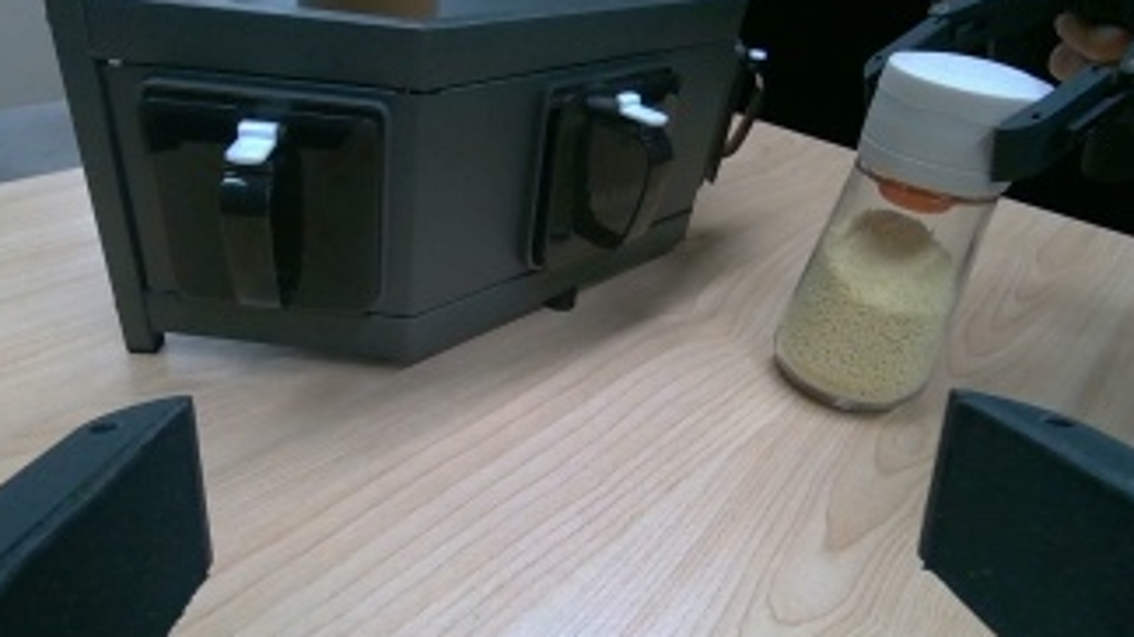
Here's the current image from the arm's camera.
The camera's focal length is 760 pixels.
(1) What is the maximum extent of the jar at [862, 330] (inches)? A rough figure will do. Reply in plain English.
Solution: 5 inches end to end.
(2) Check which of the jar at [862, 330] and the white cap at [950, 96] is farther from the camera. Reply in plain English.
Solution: The jar, by depth.
